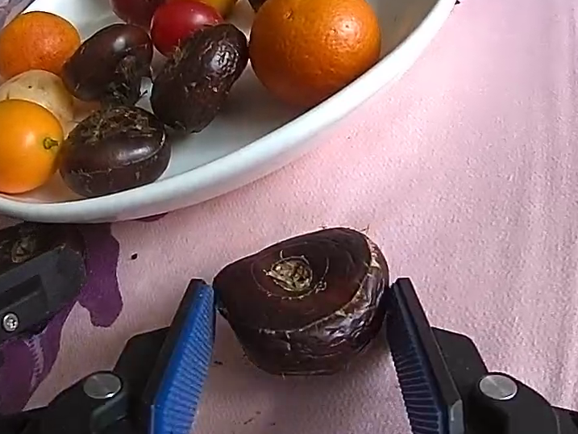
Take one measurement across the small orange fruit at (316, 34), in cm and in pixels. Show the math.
Real span ≈ 4.3 cm
Opposite edges: (257, 76), (365, 0)
Apparent span = sqrt((365 - 257)^2 + (76 - 0)^2) = 132 px
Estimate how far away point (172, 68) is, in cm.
15.9
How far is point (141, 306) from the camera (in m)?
0.150
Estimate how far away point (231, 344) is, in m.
0.134
